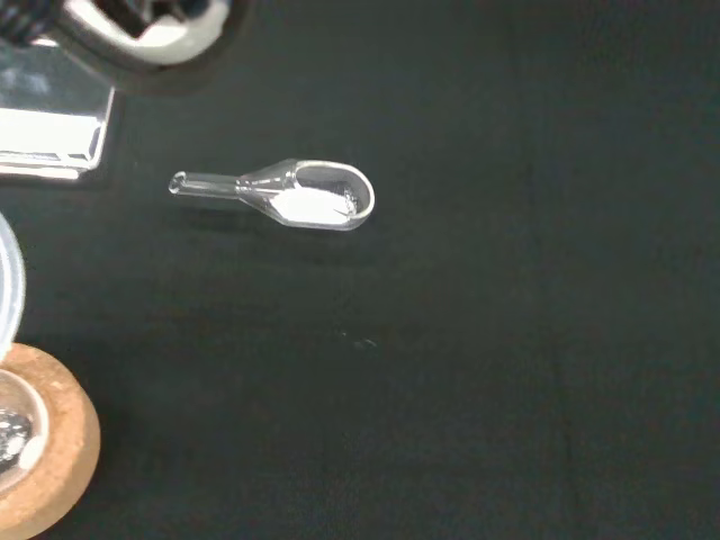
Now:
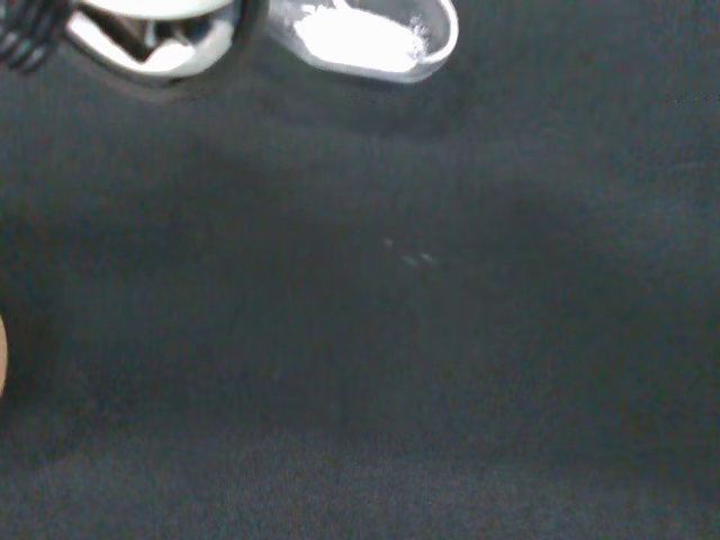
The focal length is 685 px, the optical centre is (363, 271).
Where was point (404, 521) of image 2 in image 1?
[373, 518]
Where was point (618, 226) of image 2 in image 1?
[492, 311]
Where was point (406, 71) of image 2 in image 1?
[345, 223]
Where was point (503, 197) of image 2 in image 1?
[416, 298]
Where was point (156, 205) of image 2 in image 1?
[187, 325]
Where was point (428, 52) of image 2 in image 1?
[357, 211]
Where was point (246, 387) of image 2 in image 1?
[259, 440]
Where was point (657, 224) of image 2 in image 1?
[518, 307]
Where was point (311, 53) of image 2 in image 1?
[283, 217]
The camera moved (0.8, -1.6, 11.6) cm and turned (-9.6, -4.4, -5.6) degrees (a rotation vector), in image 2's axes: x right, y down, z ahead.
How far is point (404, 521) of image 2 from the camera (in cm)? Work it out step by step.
In image 1: (373, 518)
Lens distortion: small
Corrected for the turn = (373, 518) rotated by (9.6, 4.4, 5.6) degrees = (406, 398)
Parallax in y = 398 - 521 = -123 px
Pixels from centre = 398 - 271 = 127 px
Depth = (focal length * move down - pixels from centre * move ahead) / parallax = (685 * (-1.6) - 127 * 11.6) / (-123) = (-1096 - 1473.2) / (-123) = -2569.2 / (-123) = 20.9 cm
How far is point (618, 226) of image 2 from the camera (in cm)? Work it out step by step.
In image 1: (492, 311)
Lens distortion: small
Corrected for the turn = (492, 311) rotated by (9.6, 4.4, 5.6) degrees = (549, 211)
Parallax in x = 549 - 618 = -69 px
Pixels from centre = 549 - 363 = 186 px
Depth = (focal length * move right - pixels from centre * move ahead) / parallax = (685 * 0.8 - 186 * 11.6) / (-69) = (548 - 2157.6) / (-69) = -1609.6 / (-69) = 23.3 cm
